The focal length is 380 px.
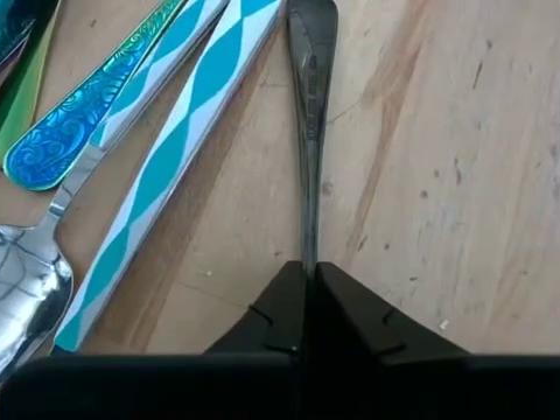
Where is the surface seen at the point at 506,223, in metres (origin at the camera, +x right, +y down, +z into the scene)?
(0.073, 0.004, 0.122)

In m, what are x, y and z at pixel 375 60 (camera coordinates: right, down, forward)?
(0.031, -0.049, 0.123)

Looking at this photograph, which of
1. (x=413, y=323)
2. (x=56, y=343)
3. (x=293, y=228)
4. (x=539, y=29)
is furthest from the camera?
(x=539, y=29)

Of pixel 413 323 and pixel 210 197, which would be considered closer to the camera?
pixel 413 323

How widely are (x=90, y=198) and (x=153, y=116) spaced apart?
3.0 centimetres

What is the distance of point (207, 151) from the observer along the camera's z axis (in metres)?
0.112

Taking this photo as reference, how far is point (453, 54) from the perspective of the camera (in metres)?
0.128

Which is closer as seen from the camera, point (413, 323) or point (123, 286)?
point (413, 323)

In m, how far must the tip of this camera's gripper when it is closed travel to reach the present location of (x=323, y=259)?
0.007

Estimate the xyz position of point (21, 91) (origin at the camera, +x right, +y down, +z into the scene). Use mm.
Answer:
(-72, -33, 101)

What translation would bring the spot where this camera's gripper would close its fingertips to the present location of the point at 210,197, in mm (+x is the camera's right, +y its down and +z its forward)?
(-28, -23, 1)

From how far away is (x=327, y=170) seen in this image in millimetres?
116

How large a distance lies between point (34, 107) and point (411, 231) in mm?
116

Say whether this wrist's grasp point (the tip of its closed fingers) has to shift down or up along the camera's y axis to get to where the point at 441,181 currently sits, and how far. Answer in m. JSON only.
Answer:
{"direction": "up", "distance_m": 0.028}

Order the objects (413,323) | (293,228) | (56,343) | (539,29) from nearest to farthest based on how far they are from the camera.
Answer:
(413,323)
(56,343)
(293,228)
(539,29)

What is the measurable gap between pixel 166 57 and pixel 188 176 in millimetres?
34

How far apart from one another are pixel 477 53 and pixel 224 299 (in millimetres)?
118

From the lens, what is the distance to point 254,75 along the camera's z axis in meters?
0.117

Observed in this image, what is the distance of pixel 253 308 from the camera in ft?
0.243

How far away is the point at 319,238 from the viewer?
112mm

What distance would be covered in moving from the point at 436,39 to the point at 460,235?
0.218ft

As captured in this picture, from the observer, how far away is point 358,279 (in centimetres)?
11.2

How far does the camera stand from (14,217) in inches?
3.93

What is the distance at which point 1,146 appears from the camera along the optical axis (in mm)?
98

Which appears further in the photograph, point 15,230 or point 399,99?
point 399,99

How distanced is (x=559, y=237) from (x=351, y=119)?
79mm

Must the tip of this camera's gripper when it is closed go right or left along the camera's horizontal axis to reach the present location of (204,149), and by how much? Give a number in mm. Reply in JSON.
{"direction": "left", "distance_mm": 31}
